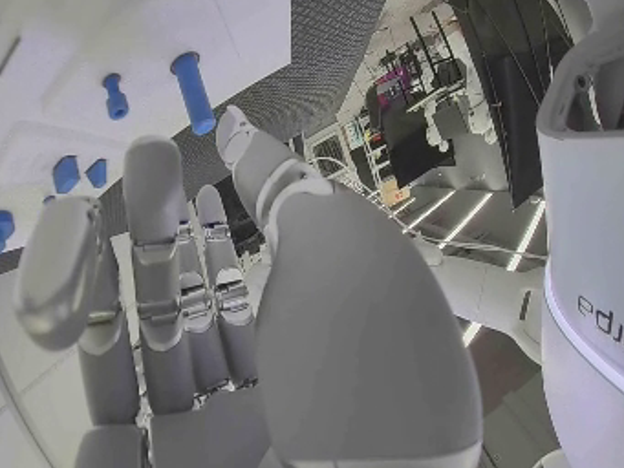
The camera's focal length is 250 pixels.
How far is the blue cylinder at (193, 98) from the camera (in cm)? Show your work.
Real size ~ 4.9 cm
Opposite edges: (182, 55), (203, 135)
Size in the image = sqrt((203 - 182)**2 + (135 - 55)**2) = 83 px
Depth = focal length * real size / size in the image = 250 * 4.9 / 83 = 14.8 cm
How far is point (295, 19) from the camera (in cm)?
17.5
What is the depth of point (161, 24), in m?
0.109
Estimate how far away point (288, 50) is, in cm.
21.6
